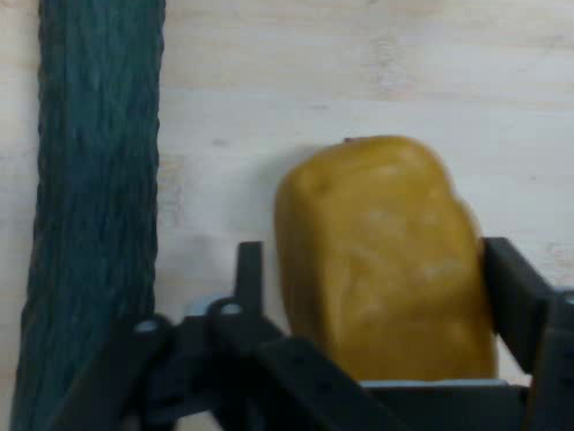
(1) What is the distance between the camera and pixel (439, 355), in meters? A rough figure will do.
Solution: approx. 0.18 m
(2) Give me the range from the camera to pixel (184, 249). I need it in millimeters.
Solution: approx. 231 mm
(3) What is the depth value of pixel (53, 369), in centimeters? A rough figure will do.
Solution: approx. 20 cm
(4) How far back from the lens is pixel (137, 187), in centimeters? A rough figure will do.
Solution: approx. 22 cm
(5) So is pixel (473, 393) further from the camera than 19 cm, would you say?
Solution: nope
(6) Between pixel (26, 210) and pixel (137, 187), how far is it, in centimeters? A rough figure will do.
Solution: approx. 4 cm
